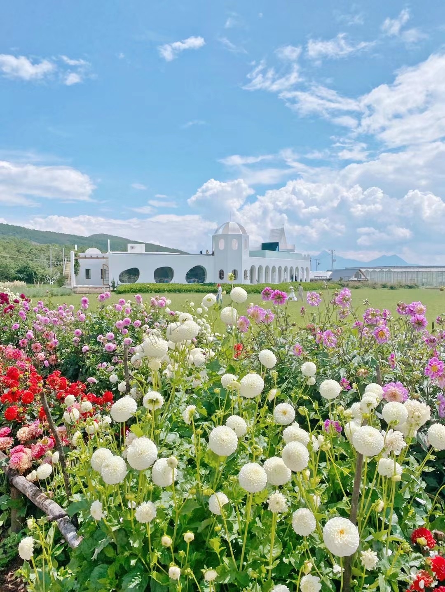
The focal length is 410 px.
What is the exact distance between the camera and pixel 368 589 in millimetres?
1286

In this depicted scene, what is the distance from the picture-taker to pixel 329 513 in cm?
140

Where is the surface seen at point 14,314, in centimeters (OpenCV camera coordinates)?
(-335, 30, 654)

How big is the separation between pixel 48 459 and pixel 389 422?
2117 millimetres

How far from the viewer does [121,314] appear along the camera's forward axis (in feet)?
17.8

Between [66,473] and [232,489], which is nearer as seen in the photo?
[232,489]

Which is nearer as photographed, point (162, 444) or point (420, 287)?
point (162, 444)

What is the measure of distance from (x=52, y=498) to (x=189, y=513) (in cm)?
134

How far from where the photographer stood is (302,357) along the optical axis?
3000 millimetres

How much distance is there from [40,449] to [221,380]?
141cm

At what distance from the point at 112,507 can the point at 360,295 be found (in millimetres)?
25812

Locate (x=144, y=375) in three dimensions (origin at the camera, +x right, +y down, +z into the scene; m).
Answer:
(-0.60, 0.61, 3.12)

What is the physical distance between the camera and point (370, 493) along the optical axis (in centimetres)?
138

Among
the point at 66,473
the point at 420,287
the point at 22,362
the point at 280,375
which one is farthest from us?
the point at 420,287

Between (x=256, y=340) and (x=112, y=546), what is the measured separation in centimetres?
219

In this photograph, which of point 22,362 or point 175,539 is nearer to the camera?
point 175,539

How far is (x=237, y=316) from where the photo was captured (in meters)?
2.34

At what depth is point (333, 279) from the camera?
6119 centimetres

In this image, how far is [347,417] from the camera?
1401 mm

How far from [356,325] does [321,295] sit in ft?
2.11

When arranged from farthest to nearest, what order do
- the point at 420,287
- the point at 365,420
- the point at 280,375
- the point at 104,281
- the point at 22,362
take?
the point at 420,287 > the point at 104,281 > the point at 22,362 > the point at 280,375 > the point at 365,420

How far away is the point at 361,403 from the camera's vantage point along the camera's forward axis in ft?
4.75

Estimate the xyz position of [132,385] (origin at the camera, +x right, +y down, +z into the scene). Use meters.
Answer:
(-0.45, 0.45, 2.04)
